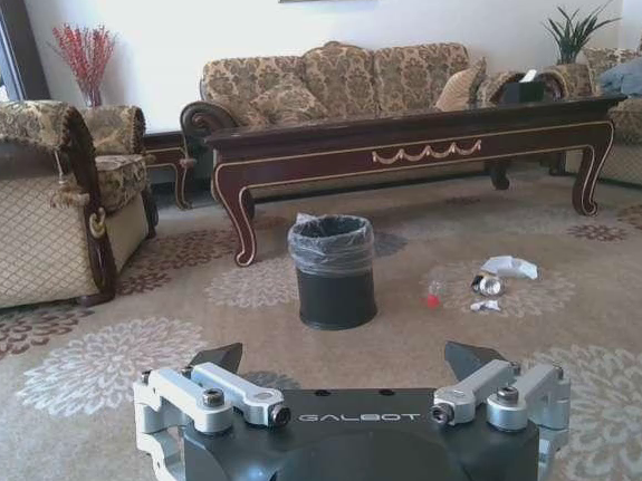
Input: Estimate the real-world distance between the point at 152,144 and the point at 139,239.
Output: 96 cm.
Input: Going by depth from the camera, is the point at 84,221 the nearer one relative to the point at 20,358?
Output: No.
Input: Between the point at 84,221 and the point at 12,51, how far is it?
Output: 222 cm.
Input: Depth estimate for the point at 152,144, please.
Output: 274 cm.
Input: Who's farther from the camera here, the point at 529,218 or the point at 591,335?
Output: The point at 529,218.
